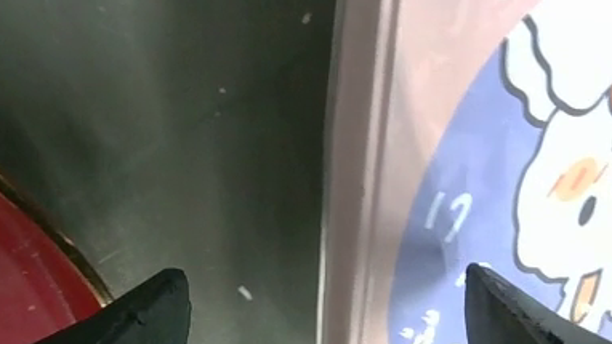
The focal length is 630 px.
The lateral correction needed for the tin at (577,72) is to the right.
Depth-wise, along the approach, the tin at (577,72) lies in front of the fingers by 0.037 metres.
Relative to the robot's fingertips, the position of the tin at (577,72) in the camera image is higher.
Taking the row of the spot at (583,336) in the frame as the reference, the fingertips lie above it.
